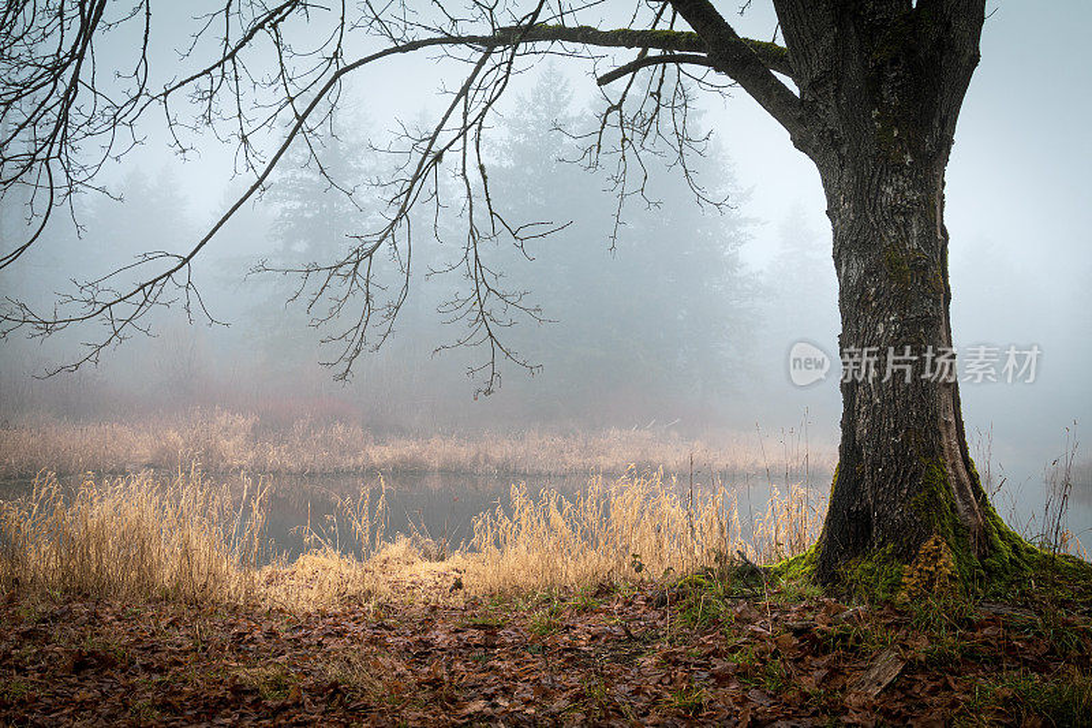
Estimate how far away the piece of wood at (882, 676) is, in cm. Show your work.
Edge pixels: (899, 650), (862, 694)
Physical size: about 21.9 cm
Size in pixels = sqrt((899 - 862)^2 + (694 - 650)^2) = 57 px
Focal length: about 600 px
Depth = focal length * physical size / size in pixels = 600 * 21.9 / 57 = 230.5 cm
